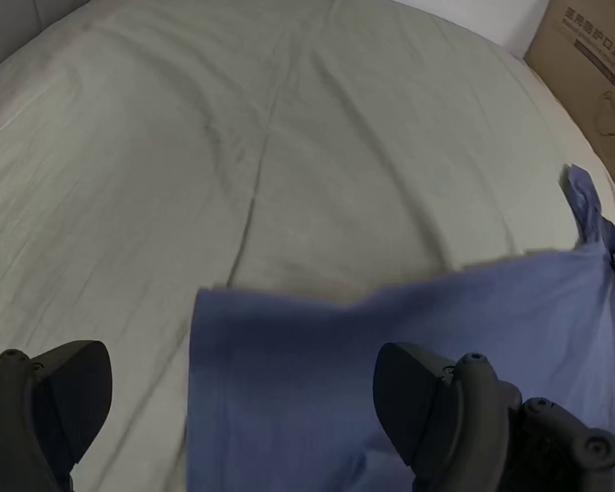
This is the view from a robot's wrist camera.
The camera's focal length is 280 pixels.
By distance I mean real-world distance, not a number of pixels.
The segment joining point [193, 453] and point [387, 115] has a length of 0.319m.
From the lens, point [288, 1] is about 0.418m away.
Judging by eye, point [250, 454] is 0.120m from the camera.
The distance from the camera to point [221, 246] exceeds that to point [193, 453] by 0.056m.
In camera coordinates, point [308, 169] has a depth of 0.211m.
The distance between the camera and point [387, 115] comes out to 0.269m.
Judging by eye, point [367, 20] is 0.429m from the camera.
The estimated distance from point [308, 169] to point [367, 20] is 0.449m.
